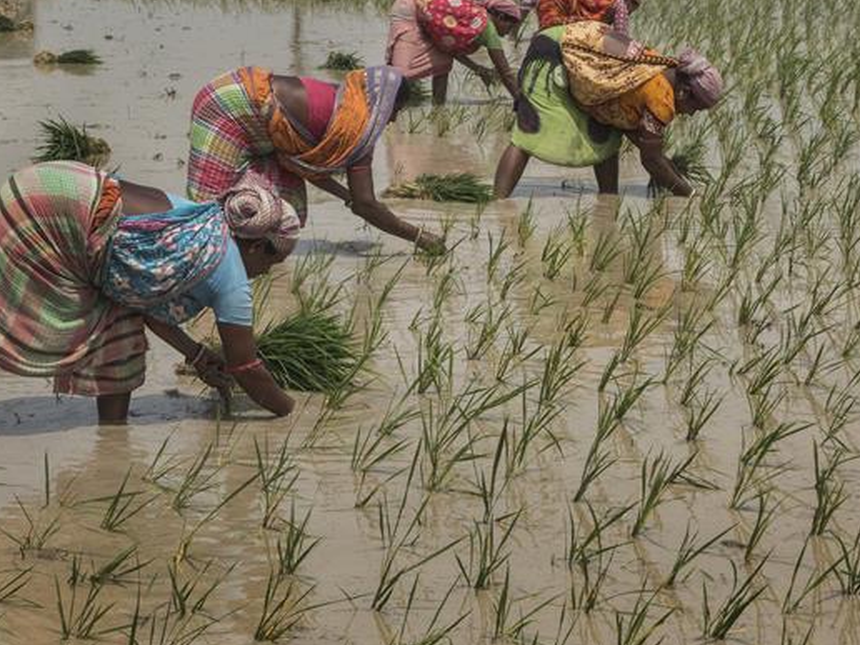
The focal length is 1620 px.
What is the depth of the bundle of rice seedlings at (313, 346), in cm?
488.7
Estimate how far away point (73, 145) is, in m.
7.887
